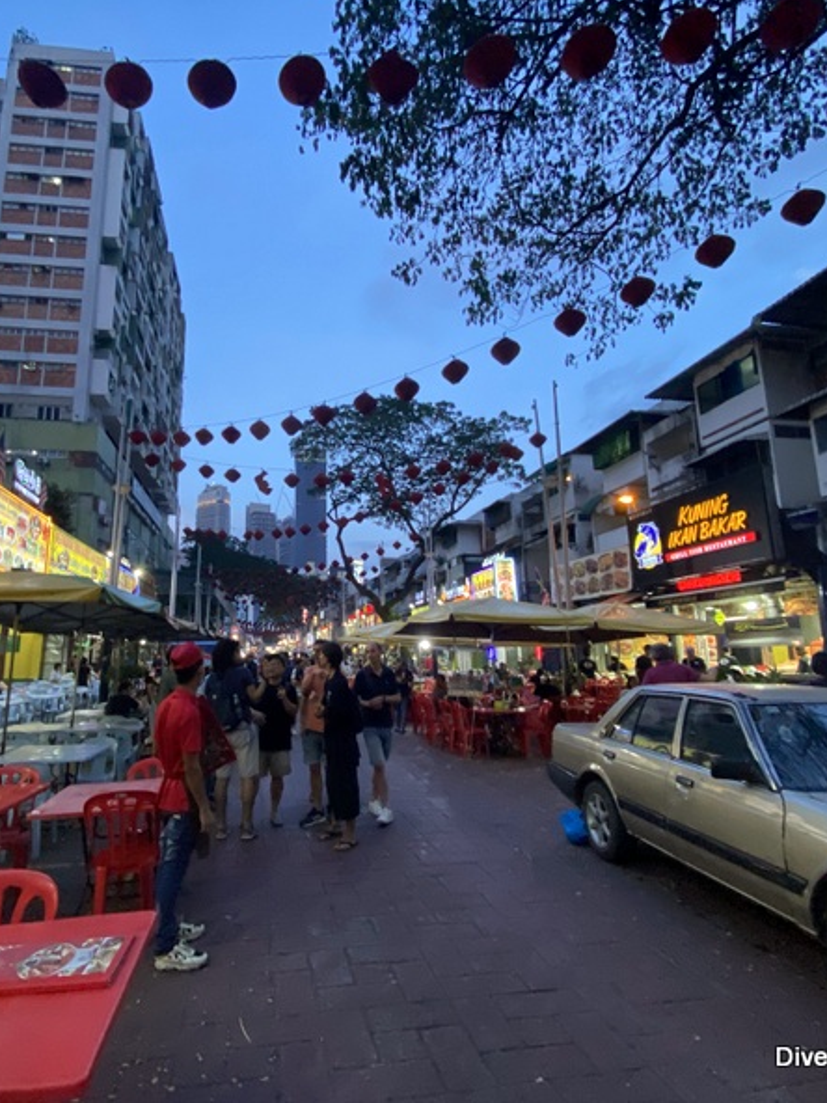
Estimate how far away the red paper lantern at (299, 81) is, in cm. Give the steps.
Edges: (303, 54), (303, 108)
True size: about 33.1 cm
Size in pixels = 108 - 54 = 54 px
Focal length: about 650 px
Depth = focal length * true size / size in pixels = 650 * 33.1 / 54 = 398.4 cm
